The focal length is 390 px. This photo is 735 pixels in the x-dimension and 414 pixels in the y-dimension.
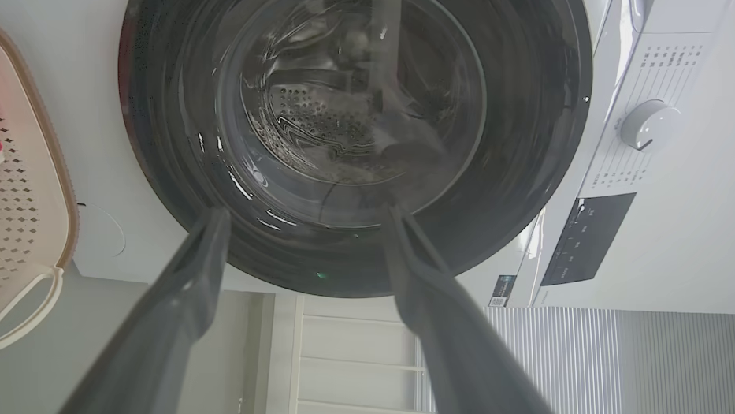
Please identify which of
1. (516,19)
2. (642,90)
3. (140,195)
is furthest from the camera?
(140,195)

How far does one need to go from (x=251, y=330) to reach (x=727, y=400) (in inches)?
83.41

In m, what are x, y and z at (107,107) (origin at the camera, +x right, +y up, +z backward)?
(-0.323, 0.123, -0.437)

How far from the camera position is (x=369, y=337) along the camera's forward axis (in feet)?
6.555

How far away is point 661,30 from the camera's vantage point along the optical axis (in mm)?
409

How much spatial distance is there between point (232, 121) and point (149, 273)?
1.065 feet

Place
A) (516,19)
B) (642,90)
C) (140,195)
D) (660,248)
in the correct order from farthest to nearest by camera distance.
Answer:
1. (660,248)
2. (140,195)
3. (642,90)
4. (516,19)

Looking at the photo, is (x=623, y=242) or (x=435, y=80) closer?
(x=435, y=80)

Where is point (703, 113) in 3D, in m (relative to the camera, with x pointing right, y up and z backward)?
(0.385, 0.108, -0.469)

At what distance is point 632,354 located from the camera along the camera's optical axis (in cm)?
182.3

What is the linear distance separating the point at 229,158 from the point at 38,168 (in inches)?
8.89

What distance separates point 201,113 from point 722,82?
586 mm

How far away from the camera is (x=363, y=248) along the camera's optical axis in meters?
0.528

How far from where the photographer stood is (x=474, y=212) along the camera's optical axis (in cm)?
48.5

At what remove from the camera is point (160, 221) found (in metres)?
0.542

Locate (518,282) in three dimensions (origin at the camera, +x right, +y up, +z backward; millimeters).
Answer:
(219, -111, -597)

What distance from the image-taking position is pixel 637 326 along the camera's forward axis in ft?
6.000

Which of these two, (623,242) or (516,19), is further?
(623,242)

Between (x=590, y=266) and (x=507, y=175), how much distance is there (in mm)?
251

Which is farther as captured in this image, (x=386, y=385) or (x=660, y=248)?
(x=386, y=385)

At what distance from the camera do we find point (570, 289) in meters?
0.621

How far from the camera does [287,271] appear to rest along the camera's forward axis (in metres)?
0.529

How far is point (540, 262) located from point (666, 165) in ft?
0.635
